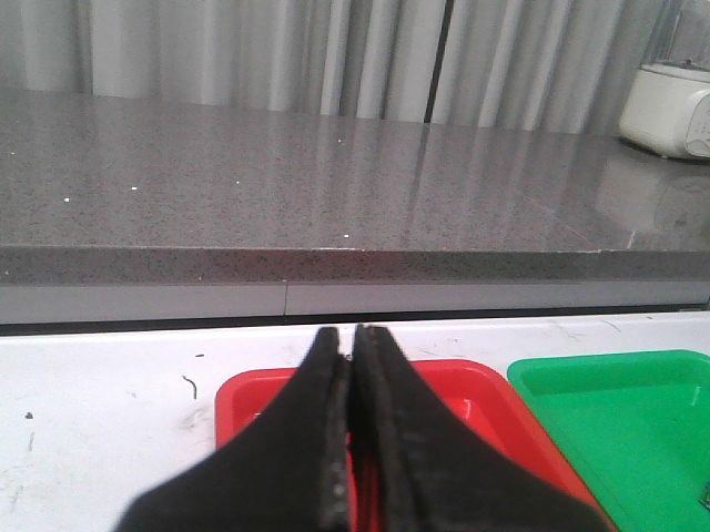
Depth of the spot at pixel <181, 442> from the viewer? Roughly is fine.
approx. 43cm

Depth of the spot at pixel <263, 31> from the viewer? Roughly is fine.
approx. 109cm

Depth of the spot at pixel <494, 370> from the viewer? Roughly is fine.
approx. 52cm

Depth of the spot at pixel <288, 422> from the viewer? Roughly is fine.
approx. 8cm

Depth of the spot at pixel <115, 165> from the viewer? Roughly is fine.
approx. 72cm

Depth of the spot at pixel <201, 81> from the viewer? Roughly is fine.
approx. 109cm

